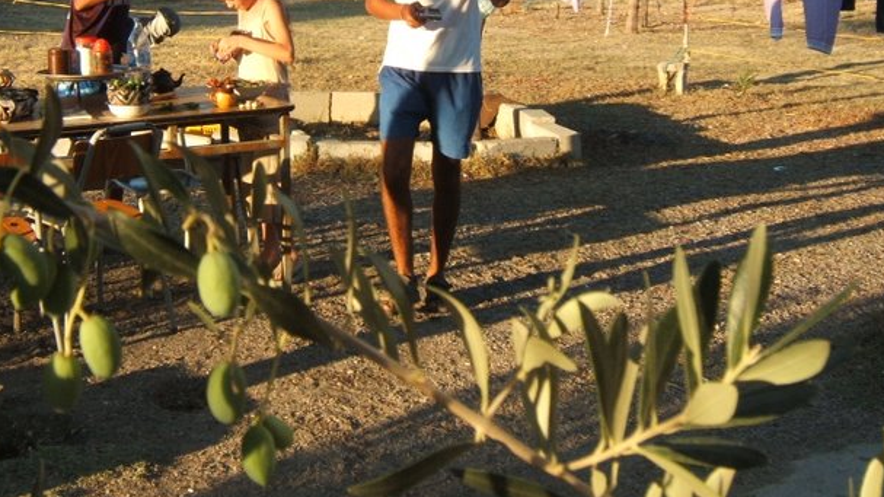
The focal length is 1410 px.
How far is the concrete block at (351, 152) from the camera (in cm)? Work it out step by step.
Endpoints: (315, 150), (379, 152)
Real span: about 39.4 cm
Span in the image = sqrt((379 - 315)^2 + (152 - 150)^2) = 64 px
Distance = focal length * real span / span in the image = 1410 * 39.4 / 64 = 868.0 cm
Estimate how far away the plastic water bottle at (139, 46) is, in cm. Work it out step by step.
Endpoints: (140, 18), (138, 68)
Real span: about 22.7 cm
Span in the image = sqrt((140 - 138)^2 + (68 - 18)^2) = 50 px
Distance = focal length * real span / span in the image = 1410 * 22.7 / 50 = 640.1 cm
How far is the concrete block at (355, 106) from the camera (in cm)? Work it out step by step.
Endpoints: (329, 108), (376, 108)
Real span: about 33.6 cm
Span in the image = 376 - 329 = 47 px
Distance = focal length * real span / span in the image = 1410 * 33.6 / 47 = 1008.0 cm
